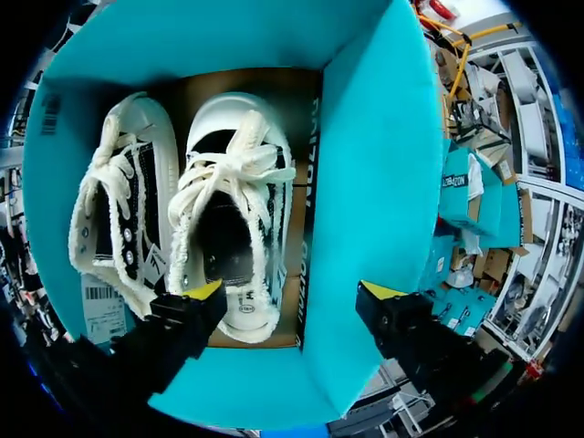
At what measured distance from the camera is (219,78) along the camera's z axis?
161 mm

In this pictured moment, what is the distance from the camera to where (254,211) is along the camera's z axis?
0.117 metres

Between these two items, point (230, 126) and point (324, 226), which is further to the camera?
point (324, 226)

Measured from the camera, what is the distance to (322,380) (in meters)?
0.169

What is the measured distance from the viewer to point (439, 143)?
61 mm

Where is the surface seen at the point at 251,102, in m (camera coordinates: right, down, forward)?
(-0.035, -0.093, 0.133)

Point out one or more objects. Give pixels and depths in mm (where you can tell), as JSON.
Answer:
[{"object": "teal shoebox", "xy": [366, 183], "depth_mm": 113}, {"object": "shoe", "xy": [227, 227]}]

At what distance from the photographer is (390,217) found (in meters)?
0.095

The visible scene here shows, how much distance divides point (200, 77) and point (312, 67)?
128 millimetres

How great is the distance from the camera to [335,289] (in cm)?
15.3

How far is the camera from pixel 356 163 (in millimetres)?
122

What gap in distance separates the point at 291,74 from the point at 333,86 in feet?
0.215

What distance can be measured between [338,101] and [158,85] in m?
0.214

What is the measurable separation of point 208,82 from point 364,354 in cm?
29.7

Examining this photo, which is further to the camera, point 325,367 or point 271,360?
point 271,360

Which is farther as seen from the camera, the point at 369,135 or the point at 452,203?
the point at 452,203

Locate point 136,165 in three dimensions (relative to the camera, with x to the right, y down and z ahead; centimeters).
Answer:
(-14.2, -4.7, 12.5)

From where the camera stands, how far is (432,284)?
3.356ft
